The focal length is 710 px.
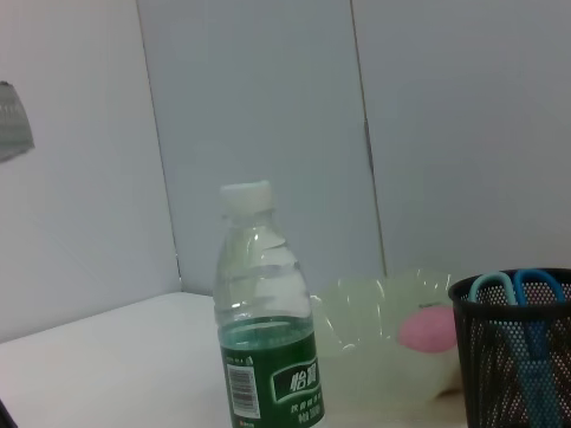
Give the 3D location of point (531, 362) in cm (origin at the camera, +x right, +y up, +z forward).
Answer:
(12.5, -7.5, 36.9)

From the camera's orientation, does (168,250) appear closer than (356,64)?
No

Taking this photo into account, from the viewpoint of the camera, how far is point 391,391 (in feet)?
1.637

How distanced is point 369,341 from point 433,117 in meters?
0.206

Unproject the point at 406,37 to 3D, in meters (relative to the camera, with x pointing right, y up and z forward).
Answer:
(0.107, 0.157, 0.633)

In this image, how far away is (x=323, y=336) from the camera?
2.086 ft

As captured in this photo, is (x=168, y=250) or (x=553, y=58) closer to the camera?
(x=553, y=58)

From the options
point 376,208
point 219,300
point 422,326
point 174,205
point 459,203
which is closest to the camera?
point 219,300

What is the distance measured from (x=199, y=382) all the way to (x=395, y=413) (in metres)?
0.194

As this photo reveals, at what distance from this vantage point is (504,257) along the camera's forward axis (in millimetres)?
600

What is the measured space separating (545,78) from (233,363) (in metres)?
0.317

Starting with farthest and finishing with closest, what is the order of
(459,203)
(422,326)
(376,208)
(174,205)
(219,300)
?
(174,205), (376,208), (459,203), (422,326), (219,300)

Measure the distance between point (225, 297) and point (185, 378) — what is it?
0.236 metres

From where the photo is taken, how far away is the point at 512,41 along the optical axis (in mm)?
556

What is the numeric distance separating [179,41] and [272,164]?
8.84 inches

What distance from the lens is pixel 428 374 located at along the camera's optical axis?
48.2cm

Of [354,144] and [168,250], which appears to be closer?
[354,144]

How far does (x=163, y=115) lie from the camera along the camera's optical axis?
0.967 m

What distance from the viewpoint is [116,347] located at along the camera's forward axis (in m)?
0.778

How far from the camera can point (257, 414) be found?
0.426 meters

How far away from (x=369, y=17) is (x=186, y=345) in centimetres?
37.8

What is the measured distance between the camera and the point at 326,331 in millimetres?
640

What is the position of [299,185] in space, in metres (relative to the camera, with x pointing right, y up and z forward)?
(0.016, 0.032, 0.782)
